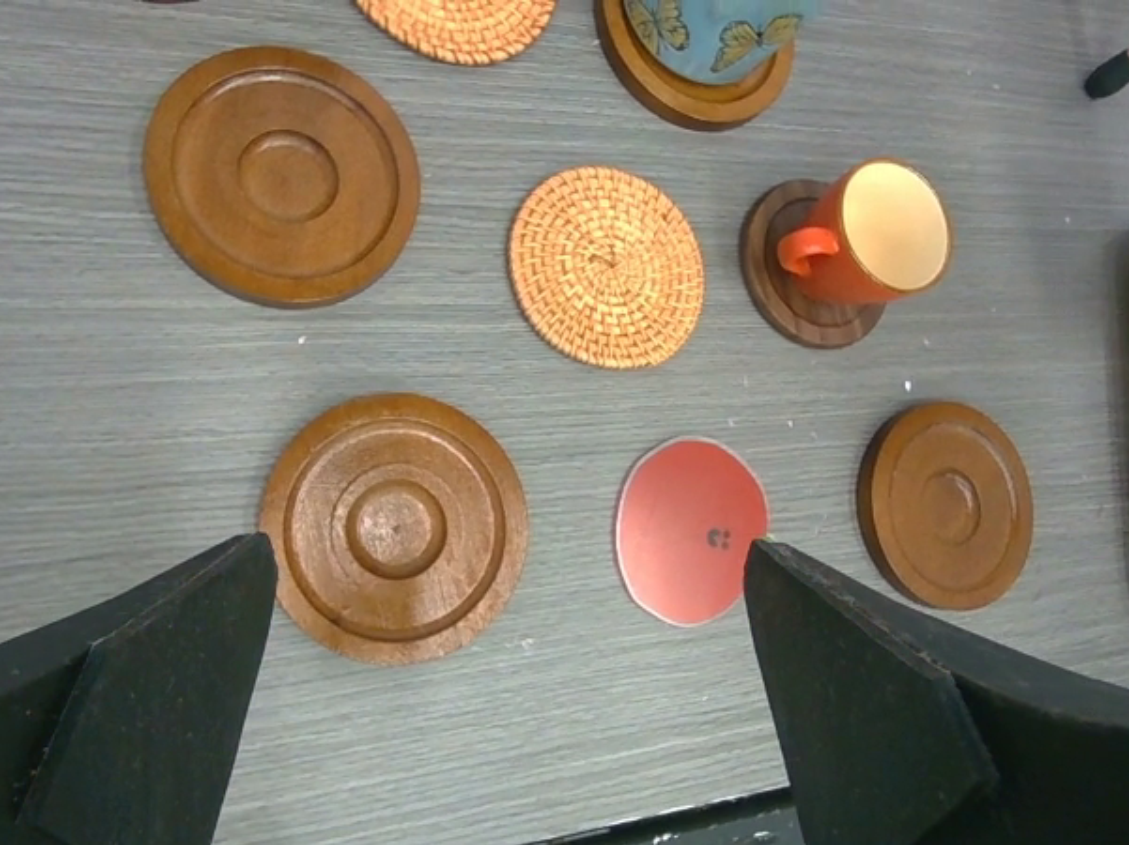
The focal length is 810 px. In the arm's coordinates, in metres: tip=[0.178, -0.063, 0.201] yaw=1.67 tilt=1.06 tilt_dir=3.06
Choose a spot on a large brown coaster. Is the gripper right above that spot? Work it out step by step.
Large brown coaster: at (393, 528)
Spot straight below the gripper: (365, 566)
Offset right in the image ≈ 0.011 m
Offset up in the image ≈ 0.015 m
Image right, in the arm's axes = (cos(yaw), sin(yaw)) = (cos(1.67), sin(1.67)) = (-0.099, 0.995)
Image up, in the arm's axes = (-sin(yaw), cos(yaw)) = (-0.995, -0.099)
Move = offset right · image right + offset up · image up = 0.011 · (-0.099, 0.995) + 0.015 · (-0.995, -0.099) = (-0.016, 0.009) m
New position = tip + move = (0.178, -0.063) + (-0.016, 0.009) = (0.162, -0.054) m
Distance to move = √((-0.016)² + 0.009²) = 0.018 m
Lined up (within 0.02 m)? 0.018 < 0.02, so yes
